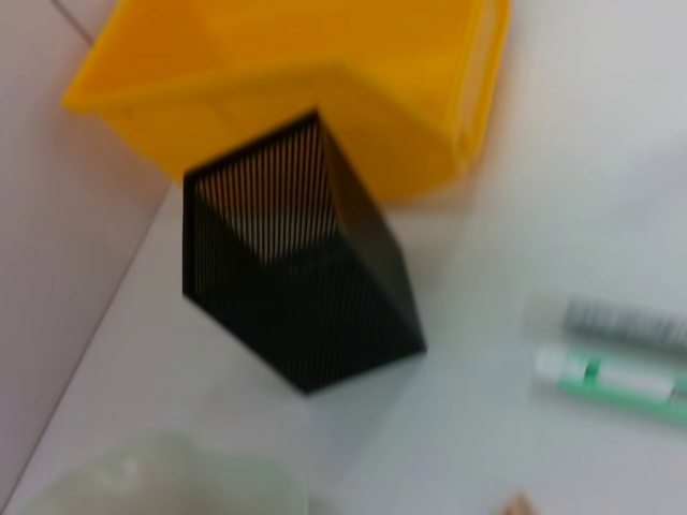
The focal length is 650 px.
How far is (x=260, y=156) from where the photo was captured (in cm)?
28.0

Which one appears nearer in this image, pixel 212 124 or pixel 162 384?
pixel 212 124

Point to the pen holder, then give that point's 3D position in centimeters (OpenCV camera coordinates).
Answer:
(291, 268), at (-1.7, 0.3, 24.7)

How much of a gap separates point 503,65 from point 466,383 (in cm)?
18.8

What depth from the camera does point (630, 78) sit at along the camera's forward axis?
33.2 cm

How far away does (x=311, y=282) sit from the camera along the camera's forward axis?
25.5 cm

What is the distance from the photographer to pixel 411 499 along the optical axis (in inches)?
11.19

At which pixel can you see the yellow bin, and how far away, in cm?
(322, 87), 29.1 cm

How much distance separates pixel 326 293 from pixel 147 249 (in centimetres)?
22.5

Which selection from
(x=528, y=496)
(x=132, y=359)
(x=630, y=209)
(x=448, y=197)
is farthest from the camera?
(x=132, y=359)

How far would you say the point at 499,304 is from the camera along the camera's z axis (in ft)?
1.01

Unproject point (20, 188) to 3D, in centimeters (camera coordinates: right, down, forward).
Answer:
(-18.1, -4.2, 37.8)

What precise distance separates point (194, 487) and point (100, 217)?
0.20 m

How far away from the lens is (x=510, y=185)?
13.24 inches

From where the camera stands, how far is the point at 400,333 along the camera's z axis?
29.7 centimetres

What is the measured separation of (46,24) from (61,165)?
83mm

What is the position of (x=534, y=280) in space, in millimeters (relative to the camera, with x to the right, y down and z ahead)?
(92, 9, 306)

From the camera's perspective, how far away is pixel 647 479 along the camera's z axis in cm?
24.7

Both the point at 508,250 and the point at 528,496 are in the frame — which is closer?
the point at 528,496
